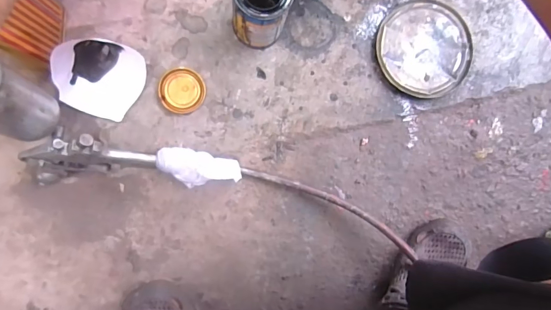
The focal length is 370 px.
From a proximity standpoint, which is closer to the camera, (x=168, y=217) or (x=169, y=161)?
(x=169, y=161)

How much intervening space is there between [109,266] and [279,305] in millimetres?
264

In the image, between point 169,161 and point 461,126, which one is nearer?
point 169,161

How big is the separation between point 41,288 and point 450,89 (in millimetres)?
689

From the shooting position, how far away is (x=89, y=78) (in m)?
0.553

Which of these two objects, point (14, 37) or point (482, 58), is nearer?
point (14, 37)

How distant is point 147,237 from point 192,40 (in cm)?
30.2

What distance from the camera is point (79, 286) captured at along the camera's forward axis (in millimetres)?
568

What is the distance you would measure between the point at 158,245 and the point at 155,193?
0.081 metres

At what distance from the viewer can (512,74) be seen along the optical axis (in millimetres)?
589

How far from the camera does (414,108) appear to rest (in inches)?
22.99

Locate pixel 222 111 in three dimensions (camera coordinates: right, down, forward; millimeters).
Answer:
(-78, -65, 563)

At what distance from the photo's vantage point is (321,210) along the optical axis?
585 millimetres

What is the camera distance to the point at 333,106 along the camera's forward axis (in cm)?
57.8

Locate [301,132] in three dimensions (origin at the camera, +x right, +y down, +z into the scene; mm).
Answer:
(41, -35, 574)

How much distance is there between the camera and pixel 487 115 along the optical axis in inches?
23.43

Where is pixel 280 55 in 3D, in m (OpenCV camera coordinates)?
(0.009, -0.151, 0.569)

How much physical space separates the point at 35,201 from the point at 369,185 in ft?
1.618

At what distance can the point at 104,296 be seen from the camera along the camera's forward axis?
0.575 m

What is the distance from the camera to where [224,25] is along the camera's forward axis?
56.3cm

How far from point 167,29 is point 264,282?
410 millimetres
